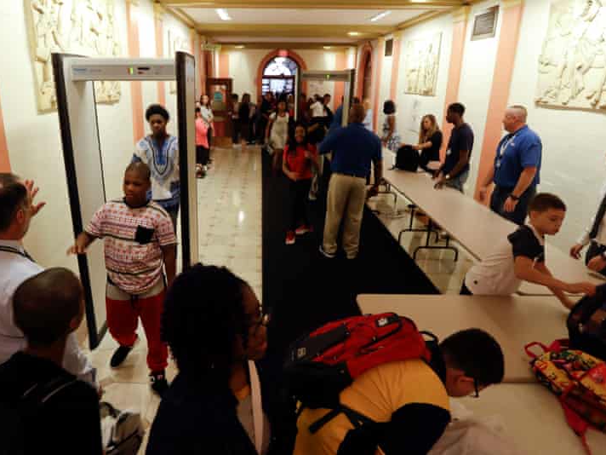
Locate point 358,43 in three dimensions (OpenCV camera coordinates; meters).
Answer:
(1.97, -6.51, 14.80)

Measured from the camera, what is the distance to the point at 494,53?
6.23 metres

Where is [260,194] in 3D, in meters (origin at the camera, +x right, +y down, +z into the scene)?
(-0.77, -0.58, 7.39)

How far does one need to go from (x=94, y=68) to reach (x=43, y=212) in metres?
1.17

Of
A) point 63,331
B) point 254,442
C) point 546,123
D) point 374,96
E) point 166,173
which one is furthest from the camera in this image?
point 374,96

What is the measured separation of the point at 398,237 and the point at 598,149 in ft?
7.43

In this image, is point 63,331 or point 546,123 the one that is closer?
point 63,331

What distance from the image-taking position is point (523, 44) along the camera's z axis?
5.61m

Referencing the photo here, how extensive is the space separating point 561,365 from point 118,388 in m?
2.43

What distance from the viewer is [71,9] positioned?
3.46 meters

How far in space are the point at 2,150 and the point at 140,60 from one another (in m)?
1.02

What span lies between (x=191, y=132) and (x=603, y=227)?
2.76 meters

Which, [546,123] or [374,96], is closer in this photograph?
[546,123]

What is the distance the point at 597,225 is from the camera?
2.90 meters

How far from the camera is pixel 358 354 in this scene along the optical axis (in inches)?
49.6

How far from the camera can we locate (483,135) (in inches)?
254

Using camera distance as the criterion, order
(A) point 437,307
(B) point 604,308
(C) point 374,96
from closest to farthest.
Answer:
(B) point 604,308
(A) point 437,307
(C) point 374,96

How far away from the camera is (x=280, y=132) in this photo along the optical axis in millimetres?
8632

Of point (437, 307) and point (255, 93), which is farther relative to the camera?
point (255, 93)

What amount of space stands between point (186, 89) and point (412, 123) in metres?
8.18

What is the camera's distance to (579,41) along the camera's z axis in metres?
4.56

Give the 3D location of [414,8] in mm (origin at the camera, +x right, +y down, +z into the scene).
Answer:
(1952, -3832, 7312)

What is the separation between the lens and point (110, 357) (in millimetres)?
2897
